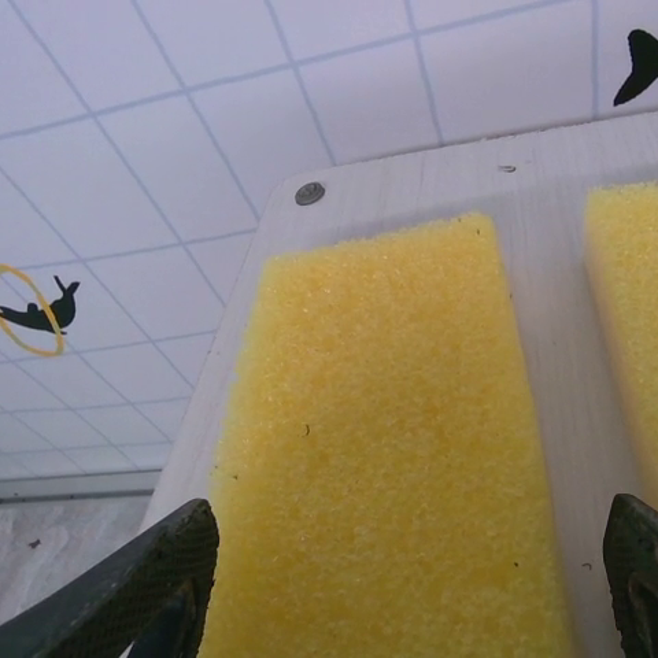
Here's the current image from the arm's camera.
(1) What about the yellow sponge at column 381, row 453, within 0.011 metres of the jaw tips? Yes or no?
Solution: No.
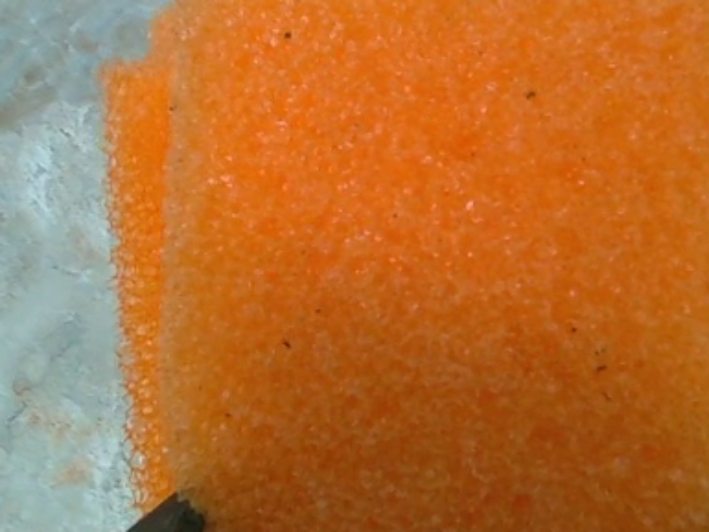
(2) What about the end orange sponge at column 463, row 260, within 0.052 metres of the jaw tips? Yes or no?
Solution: Yes.
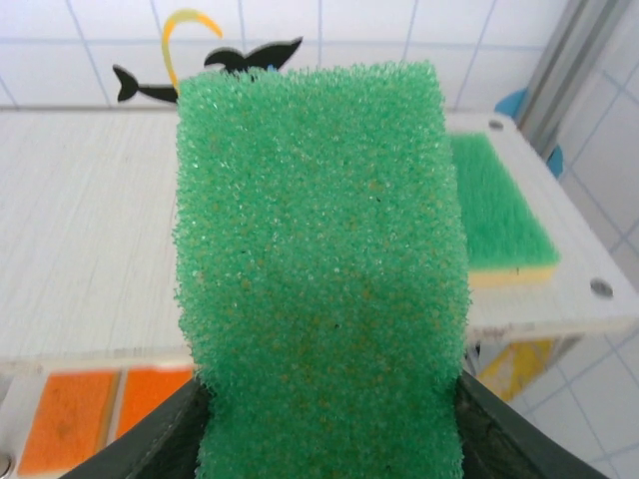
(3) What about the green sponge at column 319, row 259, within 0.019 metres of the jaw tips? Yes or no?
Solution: No.
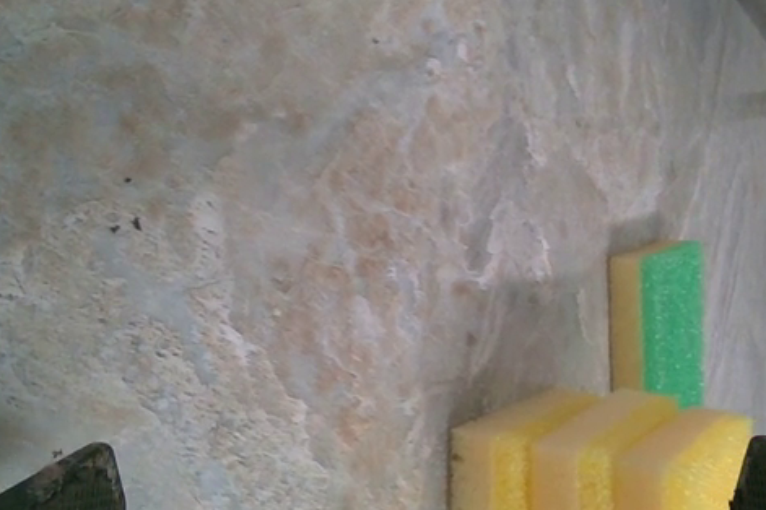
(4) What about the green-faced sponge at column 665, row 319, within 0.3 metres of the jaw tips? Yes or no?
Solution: Yes.
